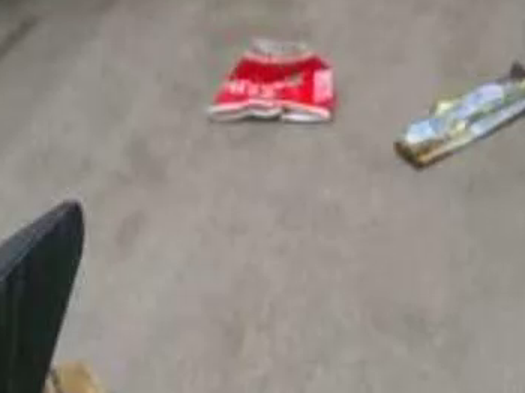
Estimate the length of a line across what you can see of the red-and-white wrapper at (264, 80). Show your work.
Physical size ≈ 15.0 cm
Edges: (226, 80), (334, 82)
Size in pixels = √((334 − 226)² + (82 − 80)²) = 108 px
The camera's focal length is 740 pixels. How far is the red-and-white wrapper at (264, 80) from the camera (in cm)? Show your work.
Depth = focal length × physical size / size in pixels = 740 × 15.0 / 108 = 102.8 cm
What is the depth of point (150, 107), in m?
1.034
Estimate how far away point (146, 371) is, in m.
0.653
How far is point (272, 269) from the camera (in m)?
0.735
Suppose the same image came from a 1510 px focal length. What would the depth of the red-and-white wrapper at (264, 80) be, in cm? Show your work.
Depth = focal length × physical size / size in pixels = 1510 × 15.0 / 108 = 209.7 cm
